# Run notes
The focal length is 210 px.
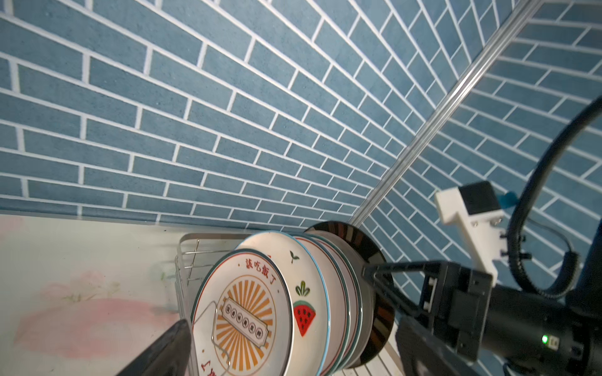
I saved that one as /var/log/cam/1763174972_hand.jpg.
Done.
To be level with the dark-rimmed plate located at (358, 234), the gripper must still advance 9.4 in.
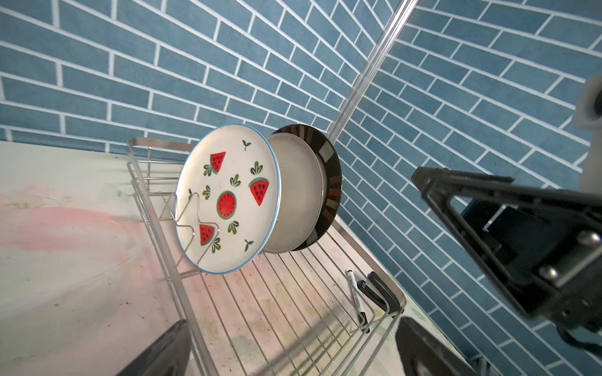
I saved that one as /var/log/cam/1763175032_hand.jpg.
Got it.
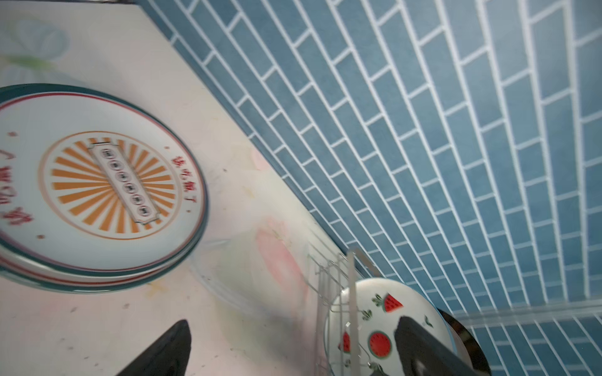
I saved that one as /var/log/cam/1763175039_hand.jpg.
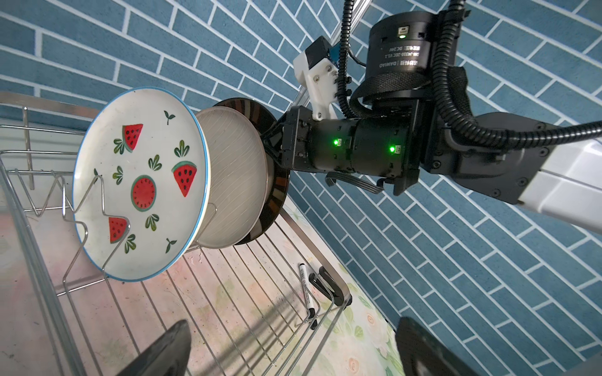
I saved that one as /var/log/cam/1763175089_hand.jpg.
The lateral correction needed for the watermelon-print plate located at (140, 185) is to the left.
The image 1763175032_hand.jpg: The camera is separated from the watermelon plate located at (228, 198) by 12.5 in.
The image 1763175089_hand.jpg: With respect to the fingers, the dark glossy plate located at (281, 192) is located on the left.
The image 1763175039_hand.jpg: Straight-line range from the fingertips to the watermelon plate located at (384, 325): 14.6 in.
